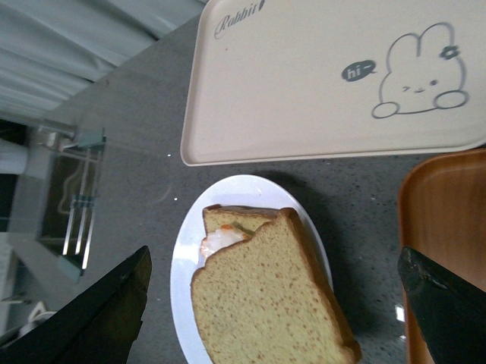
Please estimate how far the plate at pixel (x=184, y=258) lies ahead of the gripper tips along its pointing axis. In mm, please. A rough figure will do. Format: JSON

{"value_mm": 211}

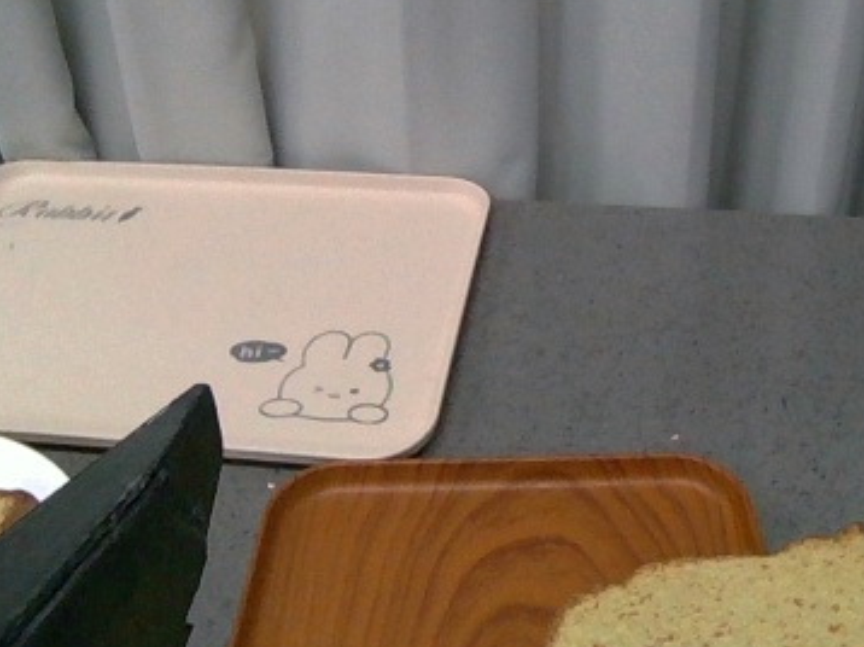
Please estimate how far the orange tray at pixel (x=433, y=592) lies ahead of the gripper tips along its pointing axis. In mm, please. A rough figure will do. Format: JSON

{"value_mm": 196}

